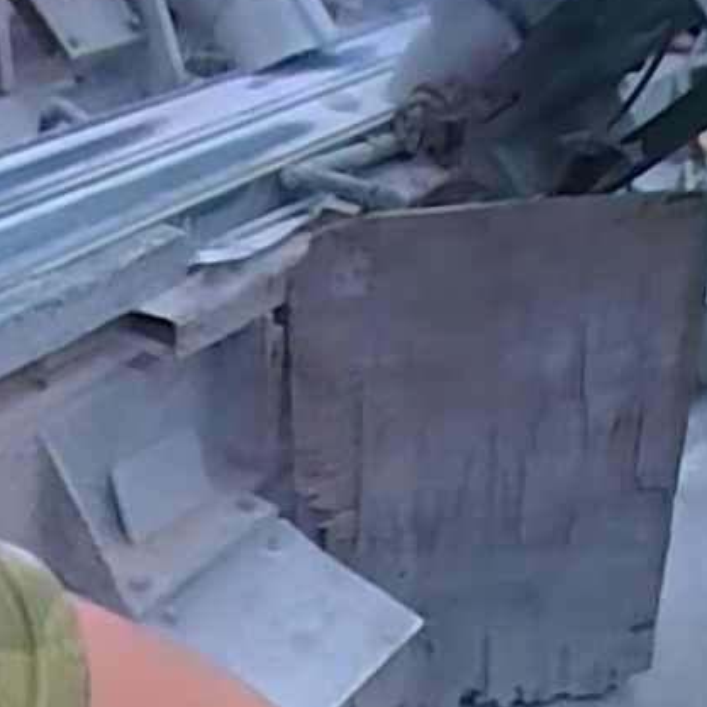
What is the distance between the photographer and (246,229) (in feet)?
4.782

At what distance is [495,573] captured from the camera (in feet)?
5.254

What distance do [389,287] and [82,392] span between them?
0.395m

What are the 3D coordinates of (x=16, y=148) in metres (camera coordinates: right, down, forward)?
(-0.486, -0.295, 1.620)

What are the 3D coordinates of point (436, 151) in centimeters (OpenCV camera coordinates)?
(11.9, -29.0, 165.4)

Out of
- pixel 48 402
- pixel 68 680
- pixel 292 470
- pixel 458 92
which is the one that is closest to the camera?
pixel 68 680

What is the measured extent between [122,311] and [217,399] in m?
0.207

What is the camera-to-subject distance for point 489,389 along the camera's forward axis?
1484mm

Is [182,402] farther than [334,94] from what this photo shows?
No

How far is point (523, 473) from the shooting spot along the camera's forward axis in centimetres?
155.2

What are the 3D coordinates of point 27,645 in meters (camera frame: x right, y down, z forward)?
(-0.069, 0.062, 0.233)

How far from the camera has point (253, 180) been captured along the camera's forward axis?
4.847ft

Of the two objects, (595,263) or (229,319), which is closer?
(229,319)

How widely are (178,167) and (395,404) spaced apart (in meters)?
0.429

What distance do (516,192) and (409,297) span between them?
208 millimetres

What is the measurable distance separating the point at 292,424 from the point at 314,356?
0.313ft

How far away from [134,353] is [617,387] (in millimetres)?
658

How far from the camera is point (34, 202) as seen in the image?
1.373m

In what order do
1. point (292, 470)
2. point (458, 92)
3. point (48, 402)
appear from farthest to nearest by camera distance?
point (458, 92) > point (292, 470) > point (48, 402)

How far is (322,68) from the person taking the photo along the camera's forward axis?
190.7cm

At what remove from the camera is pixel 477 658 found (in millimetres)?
1647

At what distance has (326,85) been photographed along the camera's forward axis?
1852mm
